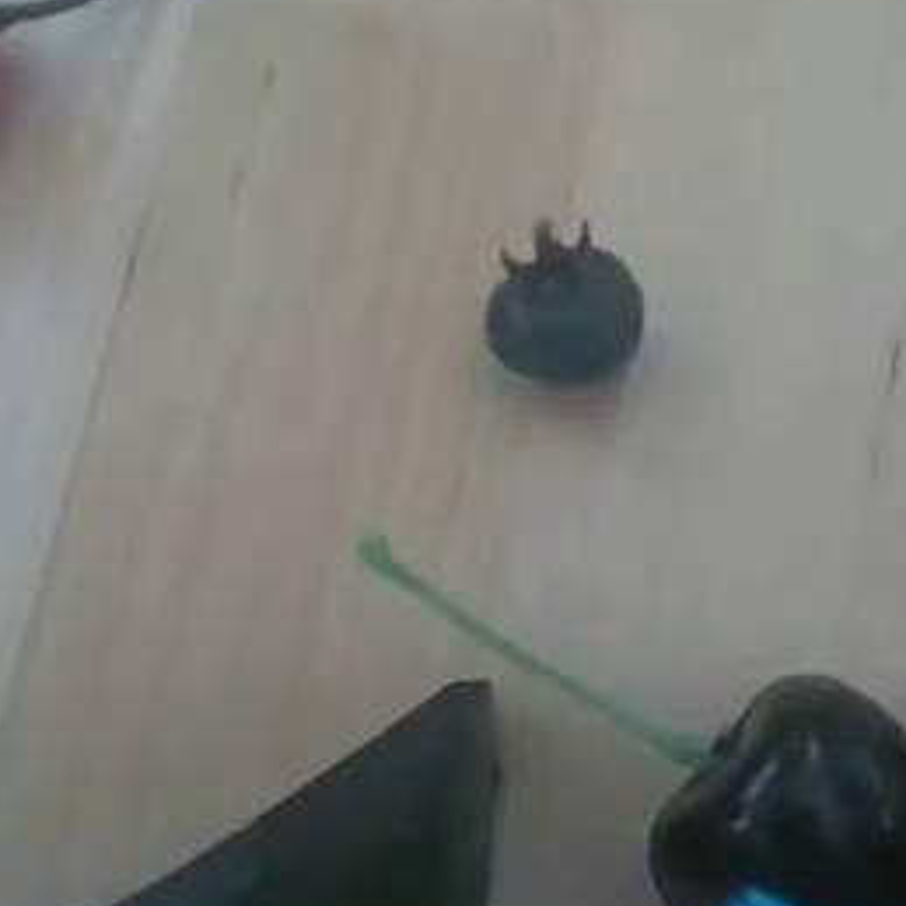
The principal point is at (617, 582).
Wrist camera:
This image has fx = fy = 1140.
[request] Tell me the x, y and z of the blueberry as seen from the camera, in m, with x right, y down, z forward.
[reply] (-0.005, -0.025, 0.106)
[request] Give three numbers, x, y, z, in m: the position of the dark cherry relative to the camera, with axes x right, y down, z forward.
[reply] (0.014, 0.019, 0.087)
